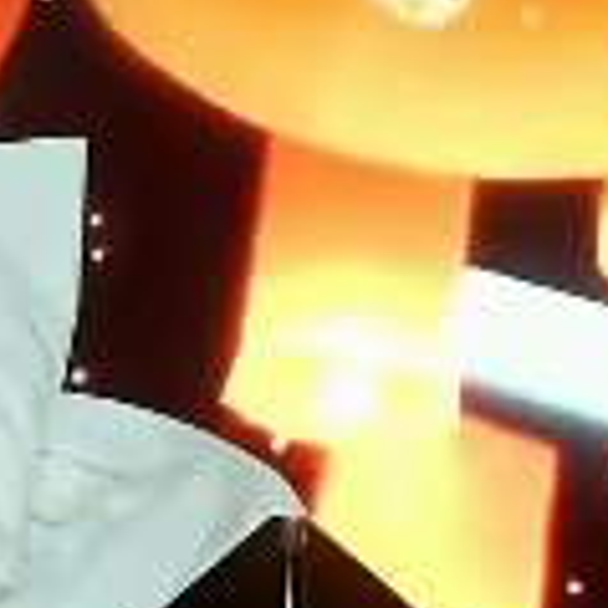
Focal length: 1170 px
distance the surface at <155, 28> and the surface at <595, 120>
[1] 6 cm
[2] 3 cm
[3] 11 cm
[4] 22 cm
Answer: 4
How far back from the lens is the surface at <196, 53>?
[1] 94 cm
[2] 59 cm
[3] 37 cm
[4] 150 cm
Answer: 2
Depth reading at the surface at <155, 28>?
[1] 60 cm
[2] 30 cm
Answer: 1
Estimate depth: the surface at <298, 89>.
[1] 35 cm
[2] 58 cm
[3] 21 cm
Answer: 2
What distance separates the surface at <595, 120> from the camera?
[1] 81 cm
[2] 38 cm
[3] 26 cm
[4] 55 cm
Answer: 4
